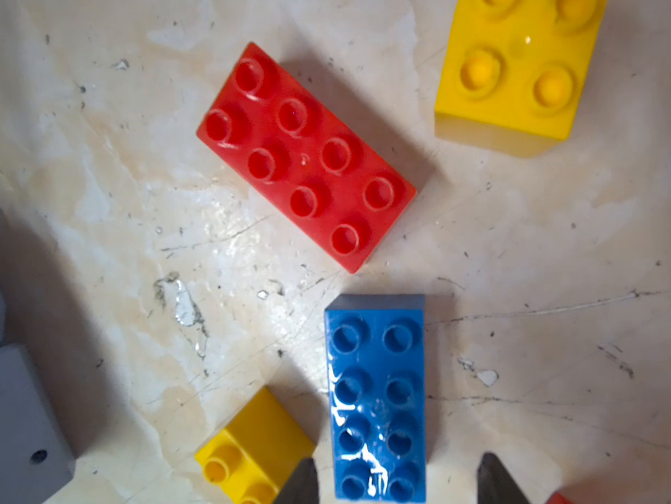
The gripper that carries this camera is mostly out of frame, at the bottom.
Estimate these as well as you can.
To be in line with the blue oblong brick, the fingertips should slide 5 millimeters left.
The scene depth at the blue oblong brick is 120 millimeters.
